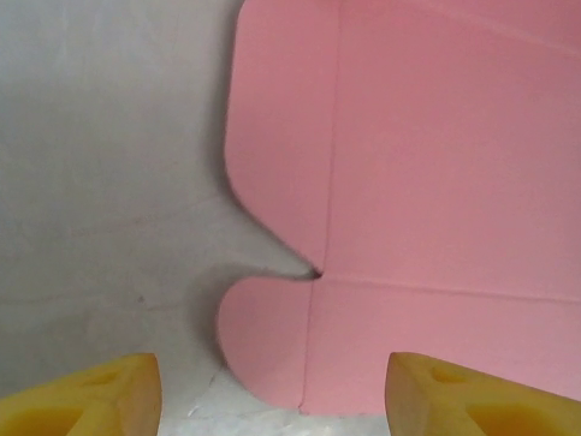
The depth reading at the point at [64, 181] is 11.3 centimeters.
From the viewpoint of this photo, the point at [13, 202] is 10.7 centimeters away.
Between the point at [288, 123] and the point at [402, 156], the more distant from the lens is the point at [402, 156].
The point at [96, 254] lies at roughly 11.6 centimeters from the camera.
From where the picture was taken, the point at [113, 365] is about 8.3 centimeters away.
